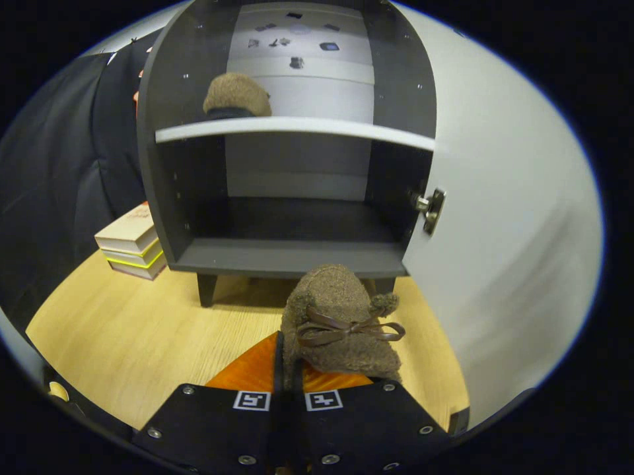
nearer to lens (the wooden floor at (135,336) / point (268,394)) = Point (268,394).
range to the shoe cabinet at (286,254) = 11.6 inches.
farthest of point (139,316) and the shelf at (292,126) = Point (139,316).
